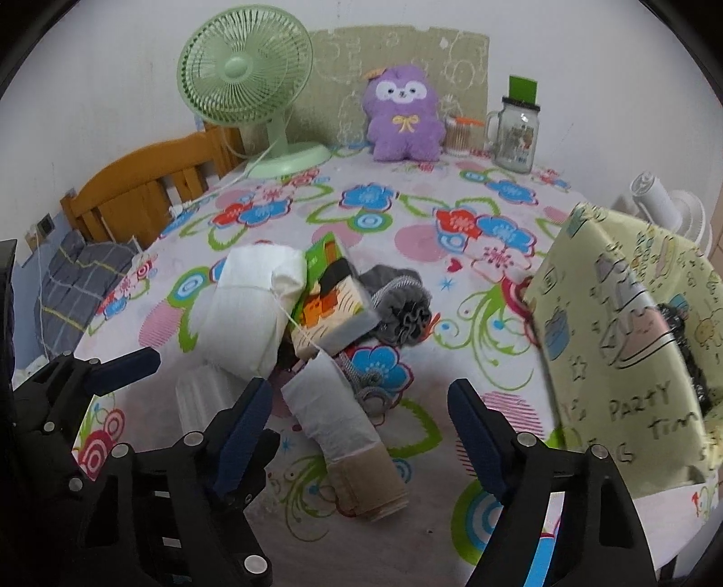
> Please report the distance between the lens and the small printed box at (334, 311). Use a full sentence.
The small printed box at (334, 311) appears at a camera distance of 15.0 centimeters.
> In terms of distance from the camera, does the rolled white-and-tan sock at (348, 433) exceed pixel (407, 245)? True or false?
False
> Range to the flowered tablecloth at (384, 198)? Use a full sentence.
From where the picture was taken, the flowered tablecloth at (384, 198) is about 32.8 centimeters away.
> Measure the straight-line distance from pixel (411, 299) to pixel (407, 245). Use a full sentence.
Measured in 3D, the distance from pixel (411, 299) to pixel (407, 245) is 10.9 centimeters.
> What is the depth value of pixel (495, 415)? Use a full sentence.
Looking through the camera, pixel (495, 415) is about 8.0 centimeters away.
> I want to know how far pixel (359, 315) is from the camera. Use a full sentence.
Looking through the camera, pixel (359, 315) is about 14.7 centimeters away.
